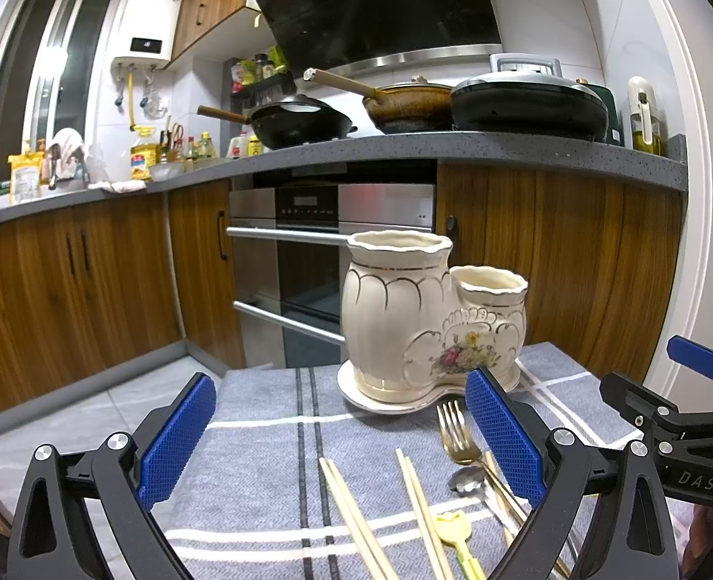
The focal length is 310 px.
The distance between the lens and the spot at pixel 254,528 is 14.9 cm.
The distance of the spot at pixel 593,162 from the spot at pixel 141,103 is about 197.3 cm.
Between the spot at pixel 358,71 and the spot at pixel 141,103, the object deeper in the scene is the spot at pixel 141,103.
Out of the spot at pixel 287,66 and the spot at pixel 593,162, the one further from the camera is the spot at pixel 287,66.
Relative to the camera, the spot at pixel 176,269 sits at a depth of 113.1 cm.
